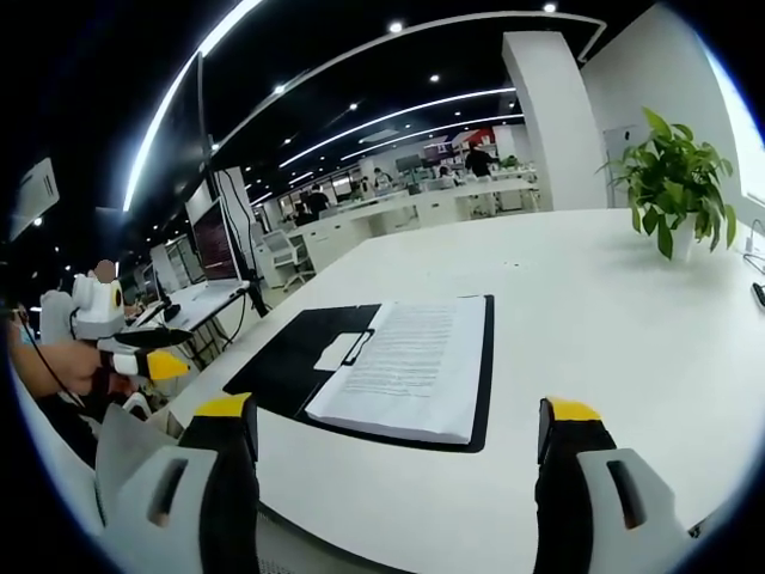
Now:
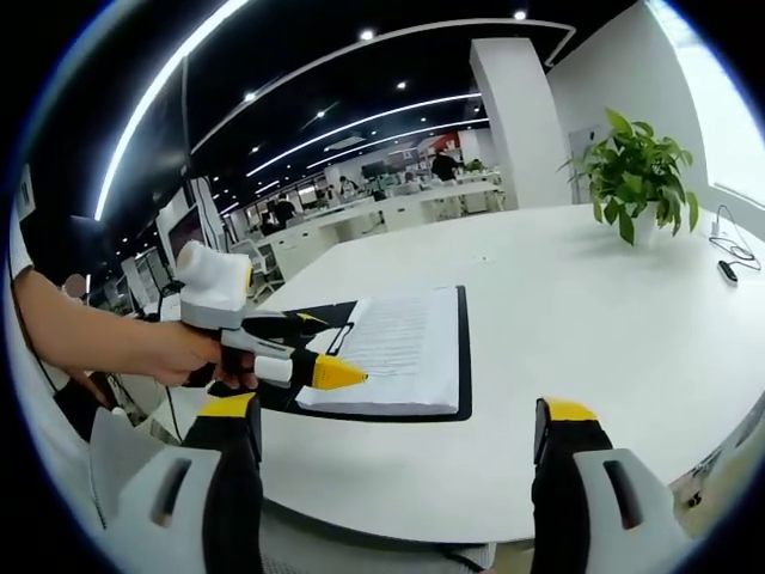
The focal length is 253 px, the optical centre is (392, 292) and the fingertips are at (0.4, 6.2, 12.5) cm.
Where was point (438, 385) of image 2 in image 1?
[452, 411]
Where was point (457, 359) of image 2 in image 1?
[477, 380]
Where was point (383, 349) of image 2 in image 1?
[400, 364]
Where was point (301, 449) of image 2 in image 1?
[307, 457]
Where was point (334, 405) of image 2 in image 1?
[343, 421]
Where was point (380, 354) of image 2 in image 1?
[396, 369]
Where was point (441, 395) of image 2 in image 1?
[454, 423]
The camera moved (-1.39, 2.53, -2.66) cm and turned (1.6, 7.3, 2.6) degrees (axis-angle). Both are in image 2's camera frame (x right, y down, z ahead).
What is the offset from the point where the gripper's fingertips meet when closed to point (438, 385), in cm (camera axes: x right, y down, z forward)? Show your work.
In image 1: (452, 411)
Lens distortion: too large to triangulate
Depth ≈ 27.9 cm
Right of the camera ≈ 5.3 cm
Down from the camera ≈ 10.9 cm
From the fingertips = (right, down, depth) − fingertips = (5.3, 10.9, 27.9) − (0.4, 6.2, 12.5) = (4.9, 4.7, 15.4) cm
Between the fingers? no
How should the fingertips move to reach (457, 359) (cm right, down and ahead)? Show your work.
In image 1: (477, 380)
Lens distortion: too large to triangulate
Depth ≈ 31.2 cm
Right of the camera ≈ 8.4 cm
Down from the camera ≈ 8.7 cm
From the fingertips = (right, down, depth) − fingertips = (8.4, 8.7, 31.2) − (0.4, 6.2, 12.5) = (8.0, 2.5, 18.7) cm
Between the fingers? no
